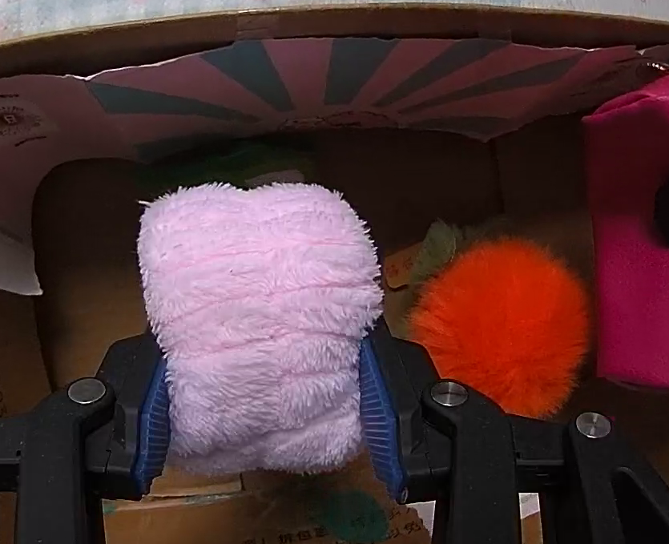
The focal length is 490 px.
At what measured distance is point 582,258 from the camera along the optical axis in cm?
23.2

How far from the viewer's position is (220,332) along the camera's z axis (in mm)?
92

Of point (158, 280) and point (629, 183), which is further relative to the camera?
point (629, 183)

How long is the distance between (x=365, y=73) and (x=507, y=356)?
0.107 meters

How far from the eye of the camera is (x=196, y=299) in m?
0.092

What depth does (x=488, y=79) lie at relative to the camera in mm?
152

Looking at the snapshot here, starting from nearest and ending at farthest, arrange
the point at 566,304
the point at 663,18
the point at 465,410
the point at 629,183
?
the point at 465,410 → the point at 629,183 → the point at 566,304 → the point at 663,18

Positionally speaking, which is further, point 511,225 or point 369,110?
point 511,225

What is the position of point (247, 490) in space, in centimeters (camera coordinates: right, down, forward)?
(-3.3, 9.4, 19.3)

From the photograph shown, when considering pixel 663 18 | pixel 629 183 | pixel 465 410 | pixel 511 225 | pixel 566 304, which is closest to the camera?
pixel 465 410

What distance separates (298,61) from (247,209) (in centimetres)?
5.0

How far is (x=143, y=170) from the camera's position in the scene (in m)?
0.184

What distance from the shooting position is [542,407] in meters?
0.171

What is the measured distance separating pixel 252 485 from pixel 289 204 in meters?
0.142

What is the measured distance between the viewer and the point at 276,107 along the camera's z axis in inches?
6.27

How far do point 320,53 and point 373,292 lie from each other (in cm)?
6.6

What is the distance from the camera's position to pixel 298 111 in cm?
16.7

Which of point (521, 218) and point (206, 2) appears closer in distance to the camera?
point (206, 2)

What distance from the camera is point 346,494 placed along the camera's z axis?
0.179 m

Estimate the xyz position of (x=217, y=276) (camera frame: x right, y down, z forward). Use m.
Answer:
(-0.022, 0.001, 0.094)

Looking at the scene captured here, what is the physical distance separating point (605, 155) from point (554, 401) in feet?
0.300

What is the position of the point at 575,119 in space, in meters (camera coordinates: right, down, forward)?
(0.128, -0.072, 0.226)

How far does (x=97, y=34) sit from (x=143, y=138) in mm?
65
